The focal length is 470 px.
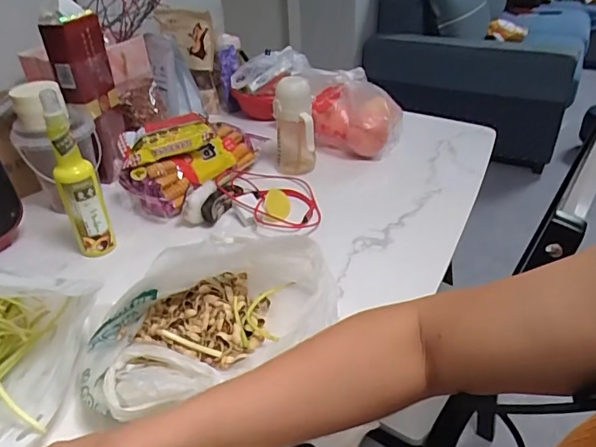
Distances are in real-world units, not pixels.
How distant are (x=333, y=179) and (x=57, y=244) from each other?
488 millimetres

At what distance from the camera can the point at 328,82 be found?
96.6 centimetres

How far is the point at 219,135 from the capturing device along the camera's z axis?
2.793 ft

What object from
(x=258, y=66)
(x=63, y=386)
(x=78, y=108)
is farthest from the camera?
(x=258, y=66)

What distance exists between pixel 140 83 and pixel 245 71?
22.2 cm

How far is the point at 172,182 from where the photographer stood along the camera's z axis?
784mm

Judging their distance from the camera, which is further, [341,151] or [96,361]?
[341,151]

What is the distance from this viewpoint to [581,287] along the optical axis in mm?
263

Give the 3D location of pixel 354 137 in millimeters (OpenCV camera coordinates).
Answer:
(108, -163, 889)

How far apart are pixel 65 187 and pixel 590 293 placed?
24.12 inches

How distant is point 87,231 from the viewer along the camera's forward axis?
676 mm

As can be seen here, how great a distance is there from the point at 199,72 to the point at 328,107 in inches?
15.88

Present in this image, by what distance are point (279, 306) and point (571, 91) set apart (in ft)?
6.902

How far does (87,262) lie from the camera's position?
707 millimetres

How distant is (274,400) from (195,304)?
261 mm

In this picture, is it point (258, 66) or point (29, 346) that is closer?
point (29, 346)

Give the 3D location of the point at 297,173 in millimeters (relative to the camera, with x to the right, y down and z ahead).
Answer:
(-1, -96, 895)

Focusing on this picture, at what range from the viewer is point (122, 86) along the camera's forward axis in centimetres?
93.3

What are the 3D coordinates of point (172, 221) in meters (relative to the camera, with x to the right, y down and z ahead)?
(-0.205, -0.004, 0.764)

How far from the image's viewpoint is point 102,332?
516 millimetres

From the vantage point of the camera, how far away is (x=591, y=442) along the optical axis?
0.765ft

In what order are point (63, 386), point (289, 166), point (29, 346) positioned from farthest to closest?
point (289, 166)
point (29, 346)
point (63, 386)

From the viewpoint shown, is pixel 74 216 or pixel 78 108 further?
pixel 78 108
